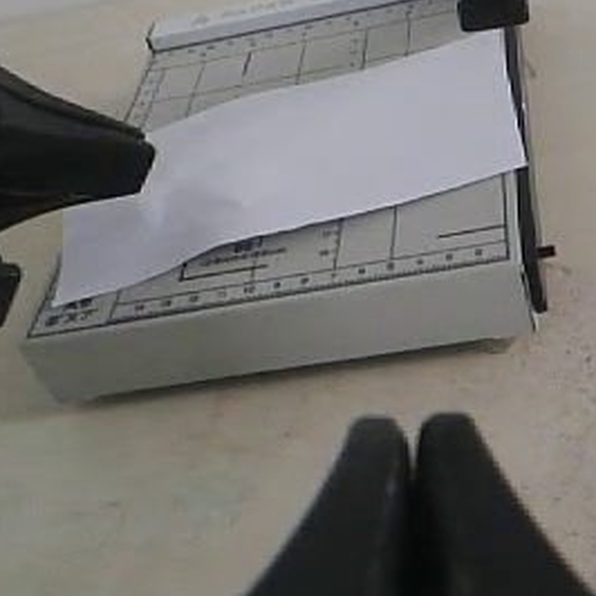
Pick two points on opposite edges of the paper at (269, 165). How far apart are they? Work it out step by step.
Physical size ≈ 18.3 cm
Edge pixels: (62, 228), (509, 94)
Apparent size = √((509 - 62)² + (228 - 94)²) = 467 px
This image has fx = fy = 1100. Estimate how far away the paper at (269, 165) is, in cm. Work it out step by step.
Depth = focal length · physical size / apparent size = 1100 · 18.3 / 467 = 43.1 cm
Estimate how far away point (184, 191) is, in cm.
43.7
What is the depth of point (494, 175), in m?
0.394
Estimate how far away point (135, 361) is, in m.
0.390
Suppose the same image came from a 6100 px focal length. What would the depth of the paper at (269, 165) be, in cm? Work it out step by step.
Depth = focal length · physical size / apparent size = 6100 · 18.3 / 467 = 239.0 cm
